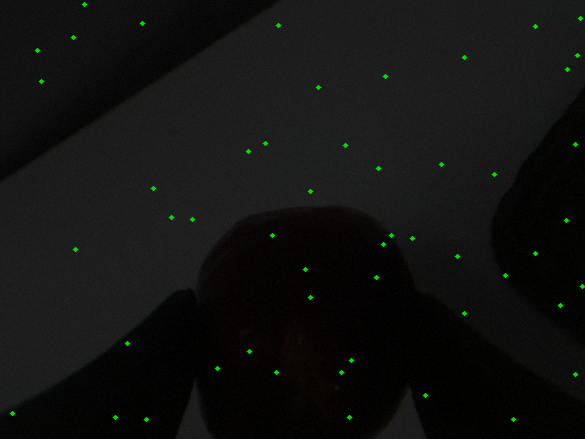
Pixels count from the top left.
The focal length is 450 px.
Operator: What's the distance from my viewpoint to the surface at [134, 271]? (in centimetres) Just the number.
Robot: 37
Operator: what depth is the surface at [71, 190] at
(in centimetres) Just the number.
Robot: 39
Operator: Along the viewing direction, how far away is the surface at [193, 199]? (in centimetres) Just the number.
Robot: 36
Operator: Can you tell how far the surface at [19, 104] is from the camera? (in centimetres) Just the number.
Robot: 35
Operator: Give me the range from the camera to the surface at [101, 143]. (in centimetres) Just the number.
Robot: 39
